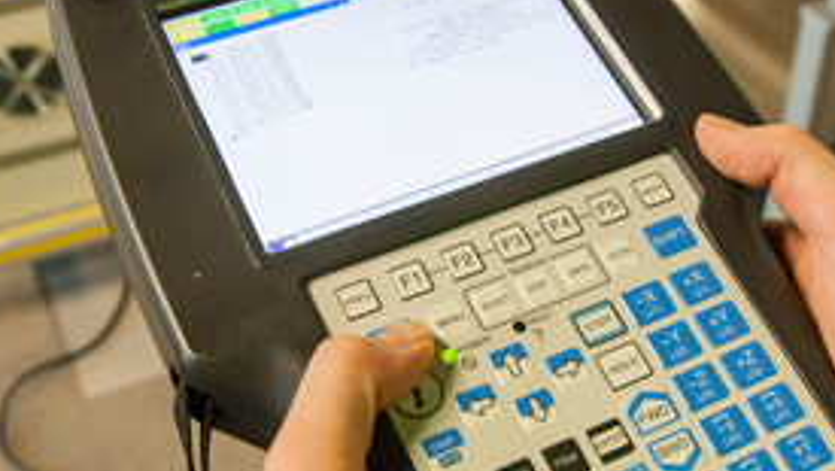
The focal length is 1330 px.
If you measured straight from the surface at (256, 89) to the lcd display screen seen at (393, 83) with a ruler, what would you get, in centimetres? Round it. Reply in plain English.
The vector from the surface at (256, 89) to the lcd display screen seen at (393, 83) has a length of 4 centimeters.
If you measured straight from the surface at (426, 399) to the surface at (545, 41) with a ruler, what would you get, in centimetres? Round it. Reply in plain English.
The vector from the surface at (426, 399) to the surface at (545, 41) has a length of 13 centimeters.
distance camera the lcd display screen seen at (393, 83)
Answer in centimetres. Round it. Reply in plain English.
The estimated depth of the lcd display screen seen at (393, 83) from the camera is 42 centimeters.
Compare the depth of the surface at (545, 41) and the surface at (426, 399). Which is farther? Reply in plain English.
Between the surface at (545, 41) and the surface at (426, 399), the one lying at greater depth is the surface at (545, 41).
Say the depth of the surface at (256, 89). Answer in centimetres. Round it. Reply in plain English.
In camera coordinates, the surface at (256, 89) has a depth of 40 centimeters.
